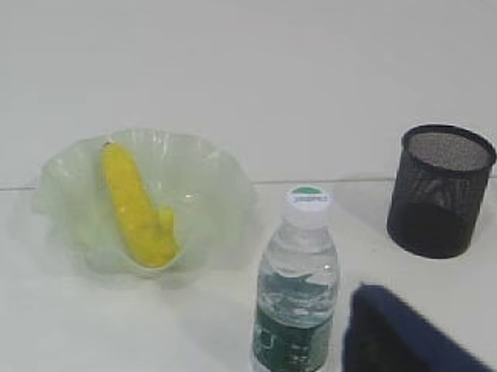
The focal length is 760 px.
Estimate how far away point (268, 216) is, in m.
0.799
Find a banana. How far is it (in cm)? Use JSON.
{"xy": [144, 227], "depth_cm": 70.9}
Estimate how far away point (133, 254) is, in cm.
71.4
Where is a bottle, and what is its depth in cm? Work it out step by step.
Position in the image: (299, 265)
Endpoints: (257, 287), (337, 294)
Size in pixels = √((337 − 257)² + (294 − 287)²) = 80 px
Physical size ≈ 5.8 cm
Depth = focal length × physical size ÷ size in pixels = 760 × 5.8 ÷ 80 = 55.1 cm
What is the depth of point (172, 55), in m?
1.116
